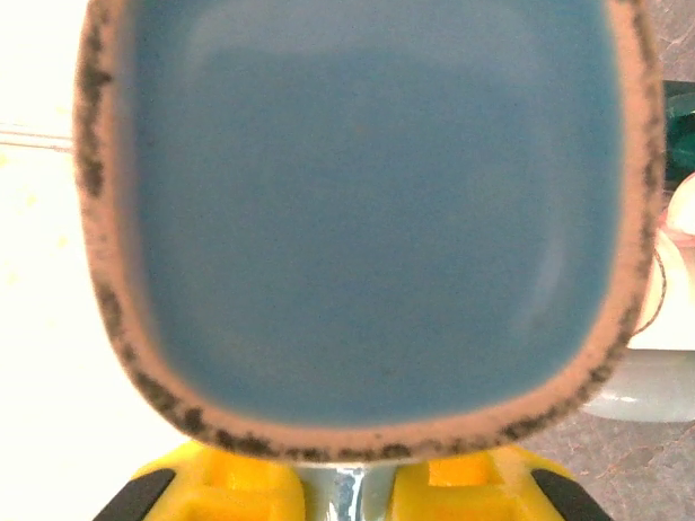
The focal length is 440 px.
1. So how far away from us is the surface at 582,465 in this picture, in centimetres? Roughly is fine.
The camera is separated from the surface at 582,465 by 48 centimetres.
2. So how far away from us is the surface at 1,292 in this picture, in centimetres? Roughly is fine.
The camera is separated from the surface at 1,292 by 71 centimetres.
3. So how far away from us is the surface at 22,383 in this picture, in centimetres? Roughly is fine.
The camera is separated from the surface at 22,383 by 69 centimetres.
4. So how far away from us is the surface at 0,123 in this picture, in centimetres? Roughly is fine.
The camera is separated from the surface at 0,123 by 71 centimetres.
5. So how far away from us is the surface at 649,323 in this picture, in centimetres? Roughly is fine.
The camera is separated from the surface at 649,323 by 27 centimetres.
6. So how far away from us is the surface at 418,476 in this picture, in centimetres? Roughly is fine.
The camera is separated from the surface at 418,476 by 6 centimetres.
